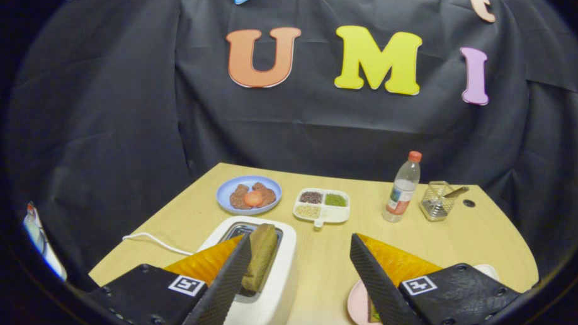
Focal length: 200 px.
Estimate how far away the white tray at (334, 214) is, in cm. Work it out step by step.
True size ≈ 15.9 cm
Edges: (294, 205), (349, 212)
Size in the image = sqrt((349 - 294)^2 + (212 - 205)^2) = 55 px
Depth = focal length * true size / size in the image = 200 * 15.9 / 55 = 57.8 cm
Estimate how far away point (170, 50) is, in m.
0.609
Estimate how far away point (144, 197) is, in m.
0.619
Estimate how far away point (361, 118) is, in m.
0.807
